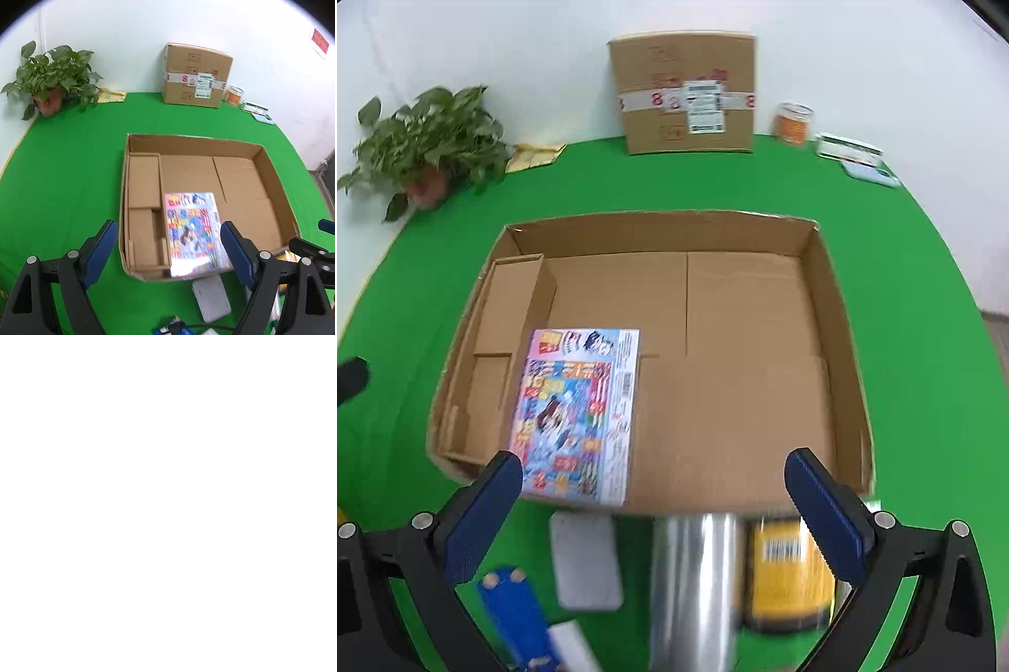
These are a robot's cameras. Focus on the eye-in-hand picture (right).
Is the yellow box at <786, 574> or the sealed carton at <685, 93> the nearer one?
The yellow box.

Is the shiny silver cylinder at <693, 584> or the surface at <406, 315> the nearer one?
The shiny silver cylinder at <693, 584>.

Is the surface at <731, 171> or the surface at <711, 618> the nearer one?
The surface at <711, 618>.

